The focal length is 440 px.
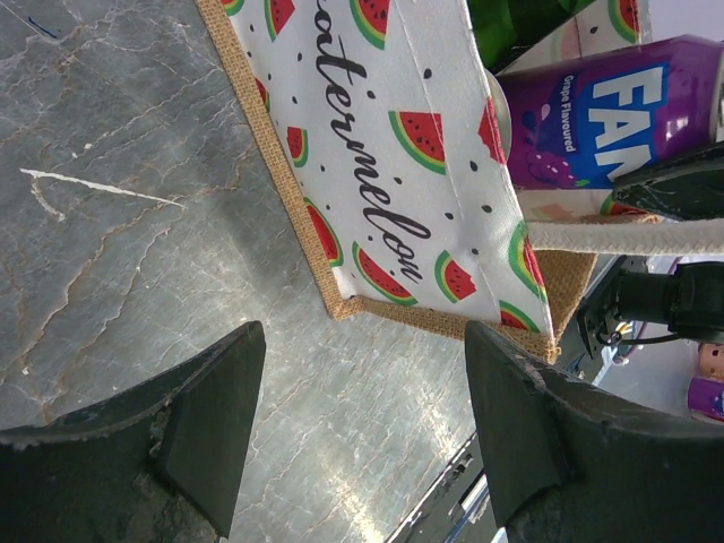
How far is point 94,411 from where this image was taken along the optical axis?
0.079m

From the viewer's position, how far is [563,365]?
0.504m

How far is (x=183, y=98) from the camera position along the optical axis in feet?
0.743

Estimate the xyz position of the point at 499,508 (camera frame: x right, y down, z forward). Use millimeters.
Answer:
(32, 59, 108)

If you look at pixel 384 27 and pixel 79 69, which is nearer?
pixel 384 27

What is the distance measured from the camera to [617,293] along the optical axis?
558 mm

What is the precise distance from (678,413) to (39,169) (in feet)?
3.182

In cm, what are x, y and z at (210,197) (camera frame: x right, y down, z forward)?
(-8.5, -4.0, 23.9)

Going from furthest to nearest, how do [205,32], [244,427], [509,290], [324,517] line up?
[324,517] > [205,32] > [509,290] > [244,427]

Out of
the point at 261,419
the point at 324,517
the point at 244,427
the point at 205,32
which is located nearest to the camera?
the point at 244,427

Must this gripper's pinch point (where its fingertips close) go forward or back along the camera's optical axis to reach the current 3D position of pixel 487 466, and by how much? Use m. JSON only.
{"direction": "back", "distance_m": 0.030}

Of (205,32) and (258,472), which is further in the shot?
(258,472)

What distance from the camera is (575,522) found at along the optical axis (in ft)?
0.235

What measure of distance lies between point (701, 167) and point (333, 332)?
0.705 ft

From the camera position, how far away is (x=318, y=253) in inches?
10.95

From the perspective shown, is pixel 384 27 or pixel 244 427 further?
pixel 384 27

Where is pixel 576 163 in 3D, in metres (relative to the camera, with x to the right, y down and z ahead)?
(0.099, -0.051, 0.209)

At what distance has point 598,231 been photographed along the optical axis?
0.487 feet

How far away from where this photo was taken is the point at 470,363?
0.137 meters

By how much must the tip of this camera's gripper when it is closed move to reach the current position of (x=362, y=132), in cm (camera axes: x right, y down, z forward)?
(0.0, -7.9, 4.3)

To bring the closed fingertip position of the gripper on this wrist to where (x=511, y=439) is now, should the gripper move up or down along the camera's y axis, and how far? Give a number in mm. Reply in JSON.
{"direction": "down", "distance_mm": 18}

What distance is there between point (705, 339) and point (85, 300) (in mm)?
572

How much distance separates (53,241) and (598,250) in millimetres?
224

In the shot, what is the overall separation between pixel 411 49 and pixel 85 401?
0.688 ft

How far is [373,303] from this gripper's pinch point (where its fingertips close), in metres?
0.126

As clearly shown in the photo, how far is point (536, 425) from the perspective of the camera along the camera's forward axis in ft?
0.272

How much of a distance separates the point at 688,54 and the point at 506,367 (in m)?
0.159
